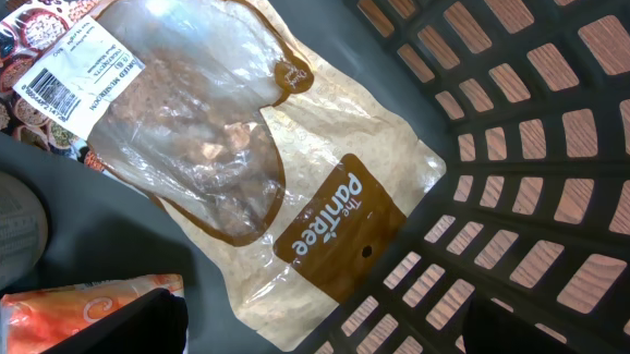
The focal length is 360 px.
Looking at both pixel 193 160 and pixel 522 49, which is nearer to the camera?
pixel 522 49

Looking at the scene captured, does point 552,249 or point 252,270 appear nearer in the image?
point 552,249

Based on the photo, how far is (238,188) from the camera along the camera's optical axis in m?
0.183

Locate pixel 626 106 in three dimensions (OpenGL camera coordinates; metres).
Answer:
(0.114, 0.026, -0.128)

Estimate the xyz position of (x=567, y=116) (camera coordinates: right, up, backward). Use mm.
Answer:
(108, 26, -149)

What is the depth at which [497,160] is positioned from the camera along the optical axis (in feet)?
0.628

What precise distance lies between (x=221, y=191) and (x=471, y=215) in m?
0.136

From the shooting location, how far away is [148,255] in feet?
0.670

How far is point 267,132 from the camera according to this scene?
0.614 feet

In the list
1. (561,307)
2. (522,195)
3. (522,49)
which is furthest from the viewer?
(522,195)

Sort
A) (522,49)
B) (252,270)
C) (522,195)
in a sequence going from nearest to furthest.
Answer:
(522,49) → (522,195) → (252,270)

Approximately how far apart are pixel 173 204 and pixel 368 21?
6.07 inches

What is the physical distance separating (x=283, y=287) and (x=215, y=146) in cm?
8.5

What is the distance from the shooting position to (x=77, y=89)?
16.7cm

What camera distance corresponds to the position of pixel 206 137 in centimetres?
18.1

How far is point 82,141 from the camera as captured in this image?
6.85 inches

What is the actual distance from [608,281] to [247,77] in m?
0.182

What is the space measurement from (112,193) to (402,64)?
185 millimetres

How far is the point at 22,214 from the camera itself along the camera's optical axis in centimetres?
17.1

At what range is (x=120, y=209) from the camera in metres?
0.201

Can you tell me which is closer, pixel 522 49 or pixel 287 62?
pixel 522 49

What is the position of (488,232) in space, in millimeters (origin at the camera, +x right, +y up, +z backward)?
(88, -28, -177)

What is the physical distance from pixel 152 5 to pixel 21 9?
0.058 metres
